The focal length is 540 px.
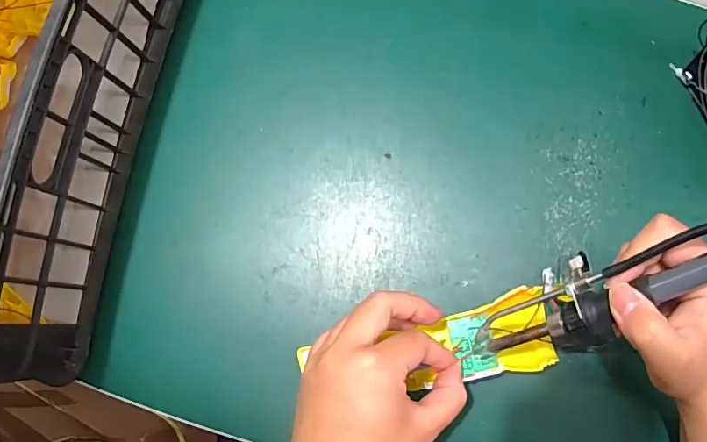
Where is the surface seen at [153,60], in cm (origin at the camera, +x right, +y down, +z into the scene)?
(-16.2, -13.4, 40.8)

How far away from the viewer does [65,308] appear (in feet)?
1.257

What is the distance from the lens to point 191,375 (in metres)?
0.365

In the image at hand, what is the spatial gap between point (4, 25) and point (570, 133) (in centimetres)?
49.0

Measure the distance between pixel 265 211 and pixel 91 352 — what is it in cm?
18.0

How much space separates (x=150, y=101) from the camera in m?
0.410

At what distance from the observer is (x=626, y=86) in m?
0.355

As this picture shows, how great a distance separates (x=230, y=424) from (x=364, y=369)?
0.492 ft

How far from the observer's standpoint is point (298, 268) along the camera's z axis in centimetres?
37.2

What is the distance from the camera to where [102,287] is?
38.8 centimetres

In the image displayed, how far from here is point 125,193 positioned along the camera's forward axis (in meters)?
0.400

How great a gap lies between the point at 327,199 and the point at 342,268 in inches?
1.98

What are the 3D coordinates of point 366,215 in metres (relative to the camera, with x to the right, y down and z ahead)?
(0.009, -0.004, 0.372)

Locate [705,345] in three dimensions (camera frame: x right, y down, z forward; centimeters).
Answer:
(17.6, 5.9, 21.9)

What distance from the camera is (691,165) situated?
0.338m

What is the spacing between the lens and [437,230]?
1.189 feet
